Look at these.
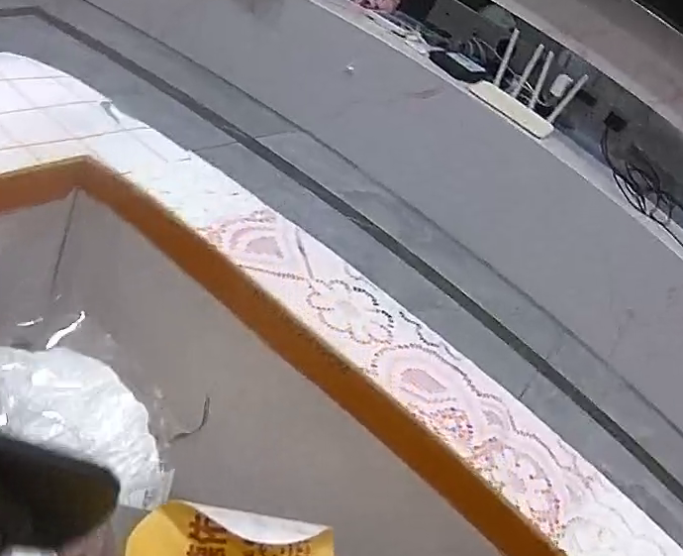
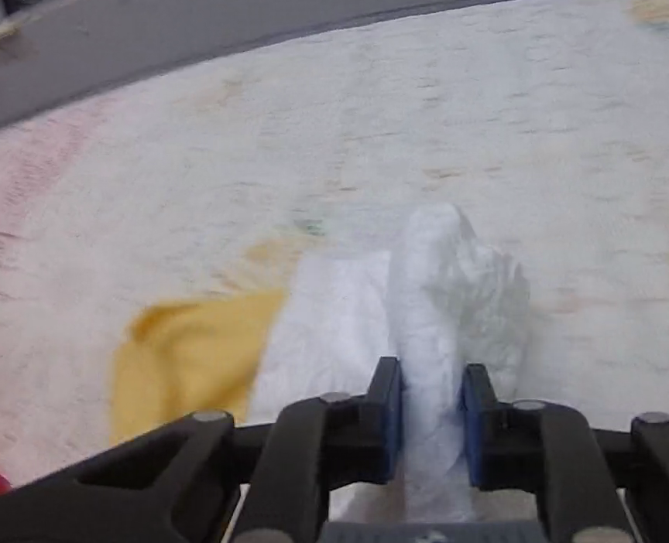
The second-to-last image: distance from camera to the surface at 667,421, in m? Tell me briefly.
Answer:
Close to 1.51 meters.
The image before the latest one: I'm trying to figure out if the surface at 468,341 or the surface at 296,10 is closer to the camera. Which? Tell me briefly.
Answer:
The surface at 468,341 is nearer.
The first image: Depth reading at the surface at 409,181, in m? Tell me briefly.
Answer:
About 1.67 meters.
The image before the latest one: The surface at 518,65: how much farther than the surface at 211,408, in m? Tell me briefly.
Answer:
Just about 1.43 meters.
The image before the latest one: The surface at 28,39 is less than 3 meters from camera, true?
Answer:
Yep
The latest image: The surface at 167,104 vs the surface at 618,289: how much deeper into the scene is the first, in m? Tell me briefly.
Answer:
Estimated 0.19 meters.
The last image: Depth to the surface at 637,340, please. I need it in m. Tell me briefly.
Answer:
Roughly 0.16 meters.
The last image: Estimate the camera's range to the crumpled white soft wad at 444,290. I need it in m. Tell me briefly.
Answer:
I'd say 0.13 meters.
